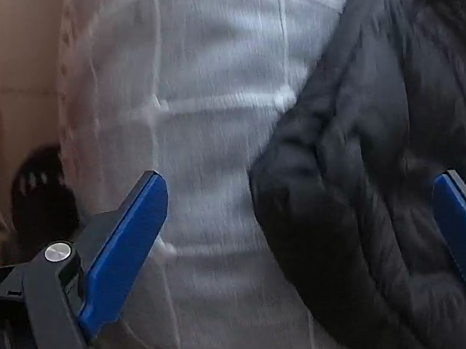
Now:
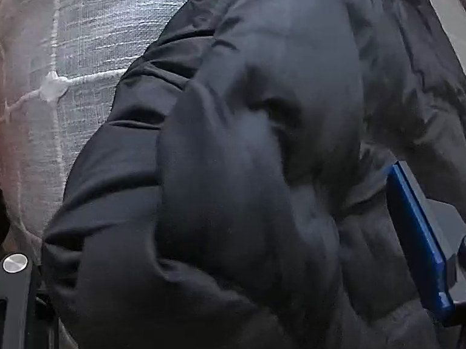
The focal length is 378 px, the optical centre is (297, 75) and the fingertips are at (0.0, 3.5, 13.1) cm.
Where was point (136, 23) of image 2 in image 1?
[232, 65]
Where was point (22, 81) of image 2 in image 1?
[120, 102]
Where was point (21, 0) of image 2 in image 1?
[121, 32]
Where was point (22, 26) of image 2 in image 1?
[120, 54]
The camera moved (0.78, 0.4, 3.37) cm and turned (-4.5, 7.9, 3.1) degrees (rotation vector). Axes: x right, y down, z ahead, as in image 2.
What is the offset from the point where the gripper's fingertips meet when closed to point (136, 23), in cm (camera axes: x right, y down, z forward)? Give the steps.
Same point in image 1: (232, 65)
Lens distortion: too large to triangulate
Estimated depth ≈ 14.2 cm
Right of the camera ≈ -6.5 cm
Down from the camera ≈ -2.1 cm
From the fingertips = (right, down, depth) - fingertips = (-6.5, -2.1, 14.2) - (0.0, 3.5, 13.1) = (-6.5, -5.6, 1.1) cm
Is that point where the fingertips would close? no
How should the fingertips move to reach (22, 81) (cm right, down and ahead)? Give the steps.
Same point in image 1: (120, 102)
Lens distortion: too large to triangulate
Estimated depth ≈ 13.8 cm
Right of the camera ≈ -12.5 cm
Down from the camera ≈ 0.3 cm
From the fingertips = (right, down, depth) - fingertips = (-12.5, 0.3, 13.8) - (0.0, 3.5, 13.1) = (-12.5, -3.2, 0.7) cm
Is that point where the fingertips would close? no
